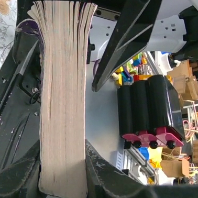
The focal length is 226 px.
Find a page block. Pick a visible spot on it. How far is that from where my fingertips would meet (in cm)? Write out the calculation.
Where the fingertips would meet: at (62, 143), depth: about 14.9 cm
Page block: at (63, 102), depth: about 12.1 cm
Forward = object depth - fingertip depth = 12.1 - 14.9 = -2.8 cm
Right of the fingertips: about 0.1 cm
Down from the fingertips: about -2.5 cm
Straight-line distance = sqrt(forward^2 + right^2 + down^2) = sqrt((-2.8)^2 + 0.1^2 + (-2.5)^2) = 3.8 cm
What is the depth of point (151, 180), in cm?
97.0
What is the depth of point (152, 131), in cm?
74.8
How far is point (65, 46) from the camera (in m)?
0.130
